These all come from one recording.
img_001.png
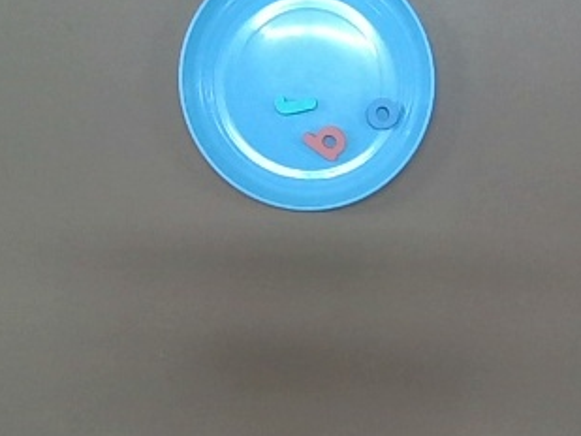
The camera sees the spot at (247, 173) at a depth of 59.0 cm.
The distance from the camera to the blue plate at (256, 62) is 58.3 cm.
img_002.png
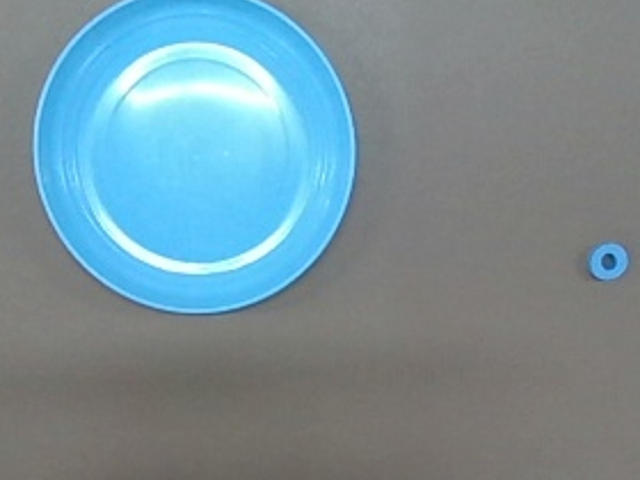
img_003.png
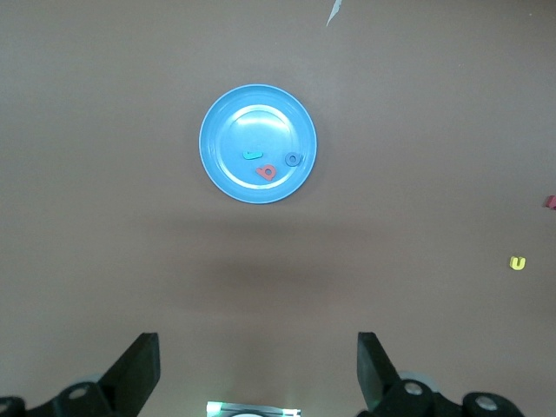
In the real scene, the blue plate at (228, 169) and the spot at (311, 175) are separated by 14.7 cm, point to point.
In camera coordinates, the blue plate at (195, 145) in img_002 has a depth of 56.9 cm.
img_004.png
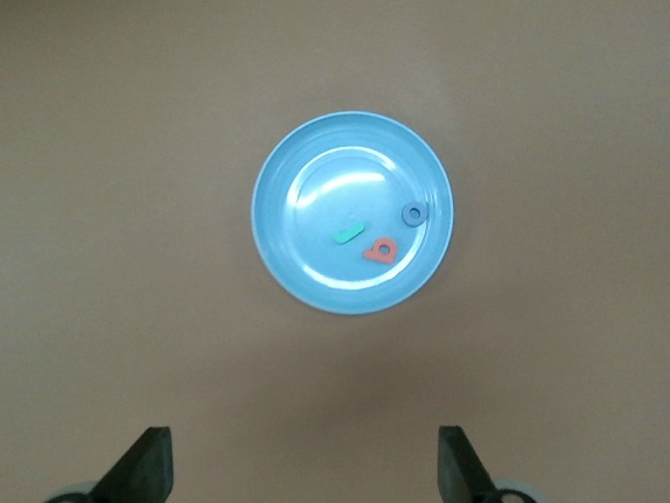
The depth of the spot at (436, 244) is 45.2 cm.
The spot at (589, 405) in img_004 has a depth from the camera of 47.2 cm.
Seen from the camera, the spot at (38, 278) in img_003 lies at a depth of 63.4 cm.
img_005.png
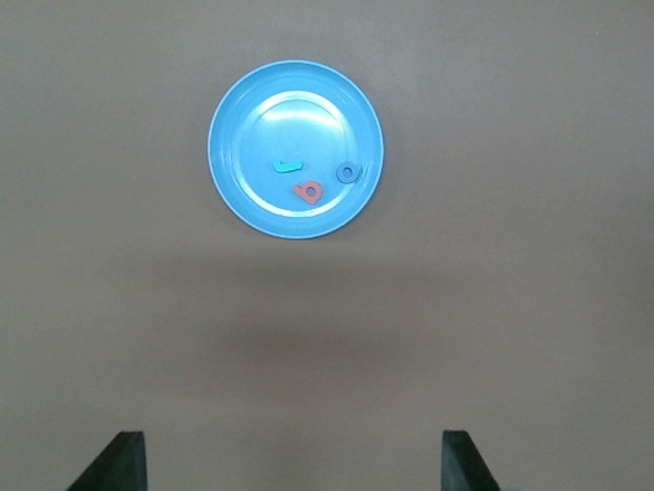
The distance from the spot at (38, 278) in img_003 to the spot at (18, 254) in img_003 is 5.7 cm.
